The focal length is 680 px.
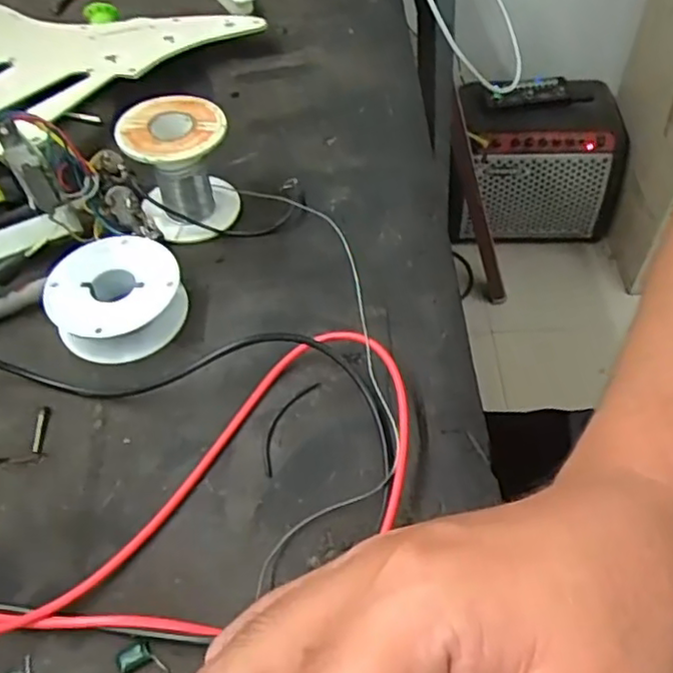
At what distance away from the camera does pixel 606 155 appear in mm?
1294

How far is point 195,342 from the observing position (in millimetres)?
320

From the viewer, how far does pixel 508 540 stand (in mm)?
177

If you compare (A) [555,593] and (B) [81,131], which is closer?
(A) [555,593]

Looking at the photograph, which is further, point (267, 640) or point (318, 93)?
point (318, 93)

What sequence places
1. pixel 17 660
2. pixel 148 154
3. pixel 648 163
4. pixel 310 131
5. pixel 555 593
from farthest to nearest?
pixel 648 163, pixel 310 131, pixel 148 154, pixel 17 660, pixel 555 593

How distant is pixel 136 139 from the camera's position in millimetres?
327

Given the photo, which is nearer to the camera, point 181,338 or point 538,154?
point 181,338

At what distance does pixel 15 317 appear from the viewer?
0.328 m

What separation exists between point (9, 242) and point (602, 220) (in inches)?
50.90

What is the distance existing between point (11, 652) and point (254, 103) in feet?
1.099

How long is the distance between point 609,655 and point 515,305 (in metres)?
1.222

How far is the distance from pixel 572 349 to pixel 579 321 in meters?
0.063

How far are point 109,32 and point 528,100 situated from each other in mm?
988

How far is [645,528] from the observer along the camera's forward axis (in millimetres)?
190

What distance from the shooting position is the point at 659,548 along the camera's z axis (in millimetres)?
185

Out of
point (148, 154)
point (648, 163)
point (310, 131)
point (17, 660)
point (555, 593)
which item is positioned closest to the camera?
point (555, 593)

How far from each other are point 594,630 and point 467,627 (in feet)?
0.107

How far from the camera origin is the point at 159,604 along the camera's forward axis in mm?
246

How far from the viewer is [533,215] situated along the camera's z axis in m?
1.366

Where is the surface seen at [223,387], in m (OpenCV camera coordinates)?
(-0.050, 0.023, 0.302)

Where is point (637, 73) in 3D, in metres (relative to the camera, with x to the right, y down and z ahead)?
(0.521, -0.455, 1.170)

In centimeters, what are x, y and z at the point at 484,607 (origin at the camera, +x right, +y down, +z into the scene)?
(3.5, 6.5, 16.2)
